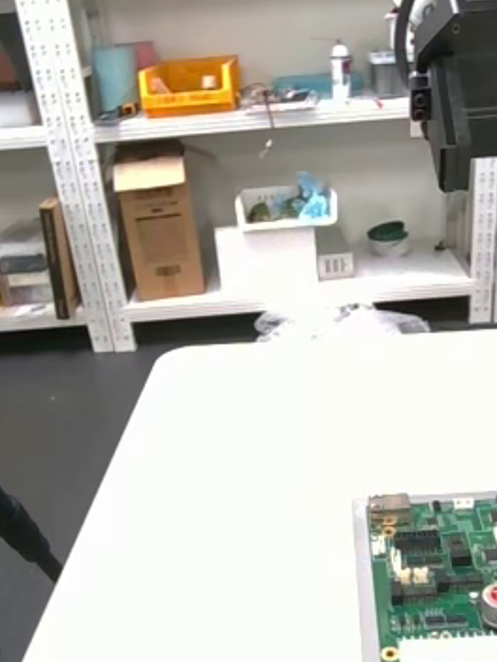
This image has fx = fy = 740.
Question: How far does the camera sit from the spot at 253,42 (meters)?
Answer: 2.721 m.

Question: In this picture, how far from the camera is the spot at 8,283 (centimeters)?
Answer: 284.4 cm.

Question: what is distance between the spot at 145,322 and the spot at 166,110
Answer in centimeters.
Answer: 78.0 cm.

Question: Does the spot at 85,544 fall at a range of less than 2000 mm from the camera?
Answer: Yes.

